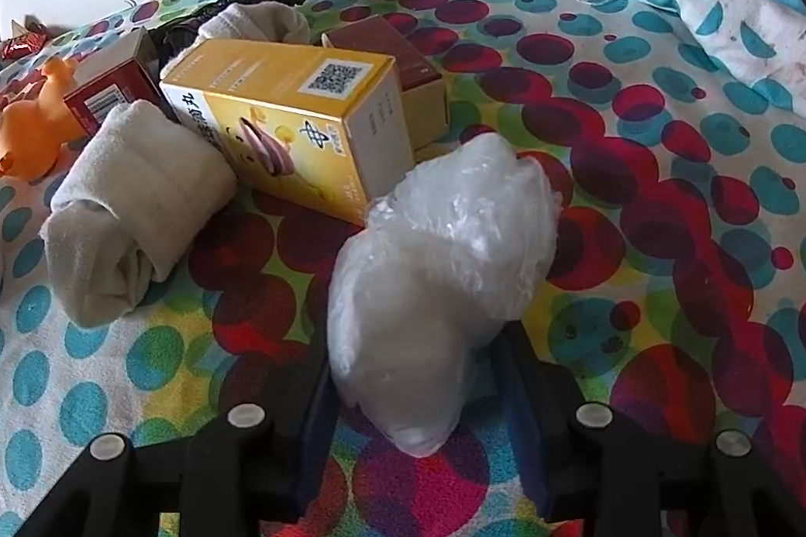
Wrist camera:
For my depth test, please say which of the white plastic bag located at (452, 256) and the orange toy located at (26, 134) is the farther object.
Farther: the orange toy
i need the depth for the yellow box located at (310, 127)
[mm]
It's about 131 millimeters away.
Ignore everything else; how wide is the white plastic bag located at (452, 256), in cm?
Something like 3.8 centimeters.
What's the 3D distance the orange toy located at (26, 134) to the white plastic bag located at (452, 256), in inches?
9.1 inches or so.
